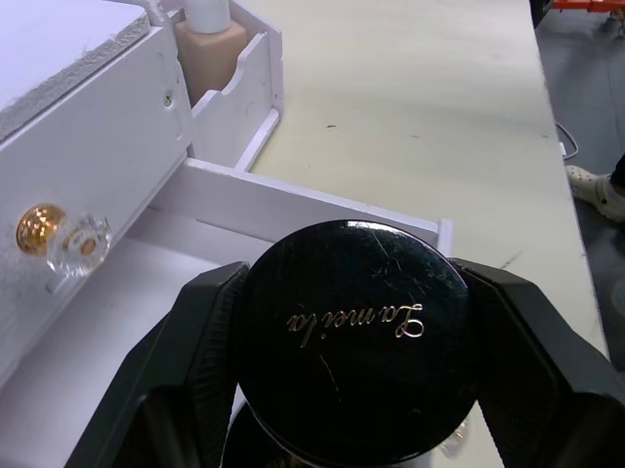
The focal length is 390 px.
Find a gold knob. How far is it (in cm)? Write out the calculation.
Pixel: (40, 223)
Endpoints: (24, 252), (50, 203)
Size in pixels = √((50 − 24)² + (252 − 203)²) = 55 px
True size ≈ 1.4 cm
Distance from the camera = focal length × true size ÷ size in pixels = 390 × 1.4 ÷ 55 = 9.9 cm
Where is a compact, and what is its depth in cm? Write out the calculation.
Pixel: (354, 346)
Endpoints: (234, 351), (474, 335)
Size in pixels = √((474 − 234)² + (351 − 335)²) = 241 px
True size ≈ 4.7 cm
Distance from the camera = focal length × true size ÷ size in pixels = 390 × 4.7 ÷ 241 = 7.6 cm
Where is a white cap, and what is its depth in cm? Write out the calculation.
Pixel: (207, 15)
Endpoints: (186, 16), (229, 16)
Size in pixels = 229 − 186 = 43 px
True size ≈ 2.4 cm
Distance from the camera = focal length × true size ÷ size in pixels = 390 × 2.4 ÷ 43 = 21.8 cm
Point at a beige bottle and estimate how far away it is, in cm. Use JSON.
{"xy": [211, 39], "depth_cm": 21.0}
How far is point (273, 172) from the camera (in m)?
0.26
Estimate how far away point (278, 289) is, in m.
0.08
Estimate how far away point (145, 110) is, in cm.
13.1
